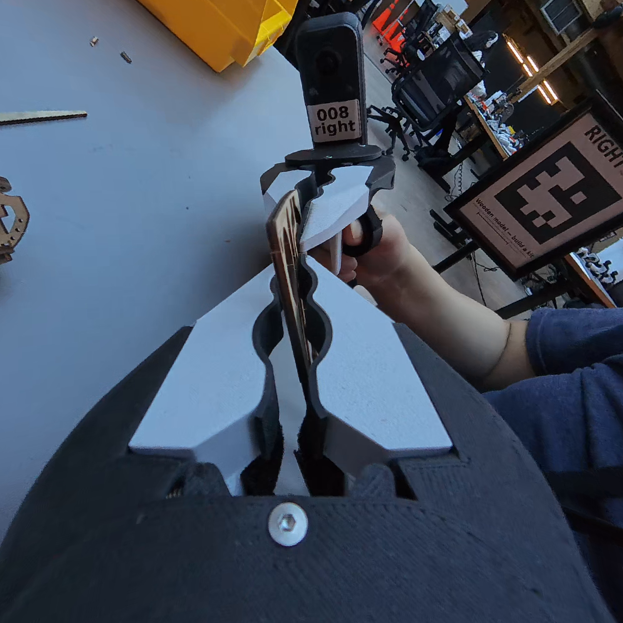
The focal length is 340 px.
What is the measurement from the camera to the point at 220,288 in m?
0.225

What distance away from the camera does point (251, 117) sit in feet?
1.161

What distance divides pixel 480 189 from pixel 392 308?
54.0 cm

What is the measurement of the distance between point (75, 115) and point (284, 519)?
10.41 inches

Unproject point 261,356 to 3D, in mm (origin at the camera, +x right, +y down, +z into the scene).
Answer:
(-13, 11, 86)

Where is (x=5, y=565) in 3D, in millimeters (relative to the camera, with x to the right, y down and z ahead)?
(-45, 37, 50)

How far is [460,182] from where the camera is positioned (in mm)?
4311

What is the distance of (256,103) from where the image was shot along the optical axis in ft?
1.230

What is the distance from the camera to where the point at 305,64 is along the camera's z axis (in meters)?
0.223

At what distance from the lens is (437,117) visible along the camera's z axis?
303.5cm

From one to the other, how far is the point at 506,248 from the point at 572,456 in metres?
0.660

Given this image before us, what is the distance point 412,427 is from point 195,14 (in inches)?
16.34

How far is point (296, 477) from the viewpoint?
7.97 inches

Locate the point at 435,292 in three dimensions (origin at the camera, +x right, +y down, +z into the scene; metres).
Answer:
(0.129, -0.022, 0.355)

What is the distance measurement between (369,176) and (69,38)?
24.8cm

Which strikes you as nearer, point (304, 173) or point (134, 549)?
point (134, 549)

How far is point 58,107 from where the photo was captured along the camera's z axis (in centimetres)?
19.9

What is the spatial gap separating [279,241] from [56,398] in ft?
0.396

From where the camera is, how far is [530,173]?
0.680 metres
